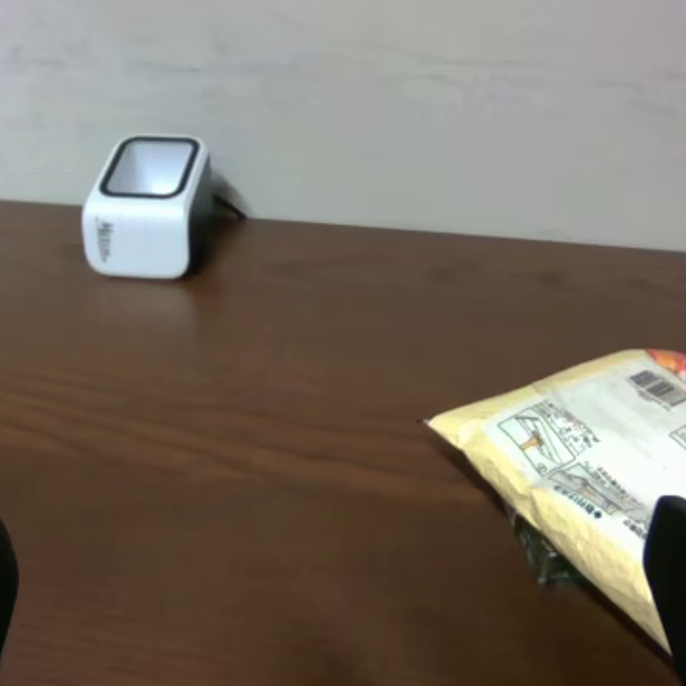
In this image, how far are the gripper's fingertips from the small barcode at (669,393)?
264 mm

